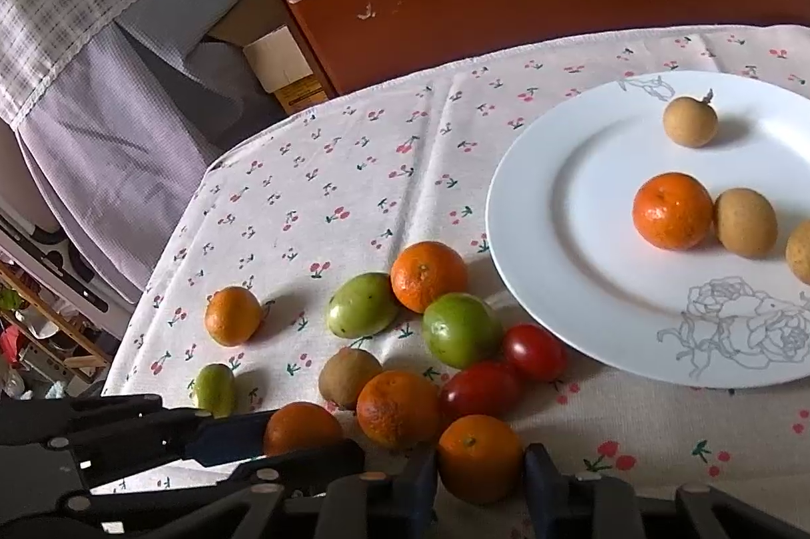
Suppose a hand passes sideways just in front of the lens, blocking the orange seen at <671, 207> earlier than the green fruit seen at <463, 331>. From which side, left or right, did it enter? Right
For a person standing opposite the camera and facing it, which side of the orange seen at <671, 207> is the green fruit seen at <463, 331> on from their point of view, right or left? Right
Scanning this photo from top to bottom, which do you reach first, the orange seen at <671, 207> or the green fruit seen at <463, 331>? The orange
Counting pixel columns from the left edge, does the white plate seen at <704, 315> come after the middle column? Yes
